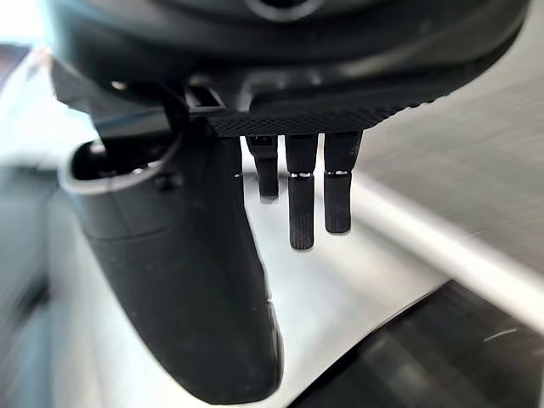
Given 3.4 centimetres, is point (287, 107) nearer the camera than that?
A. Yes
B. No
B

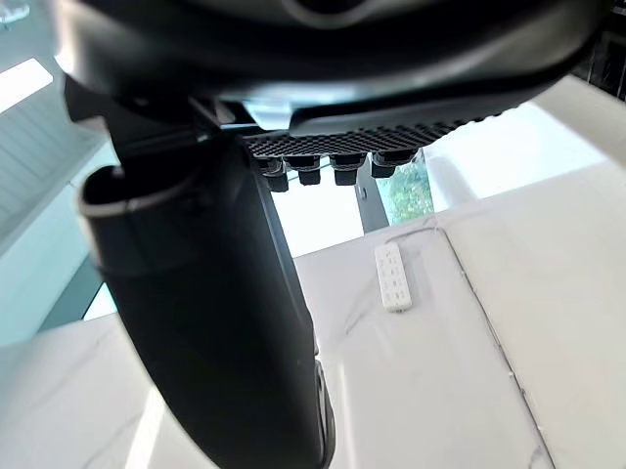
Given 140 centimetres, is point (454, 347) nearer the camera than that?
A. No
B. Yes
B

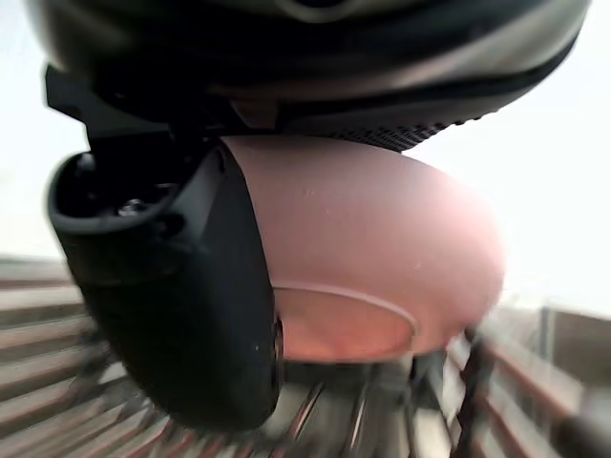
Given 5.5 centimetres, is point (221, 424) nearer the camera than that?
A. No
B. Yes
A

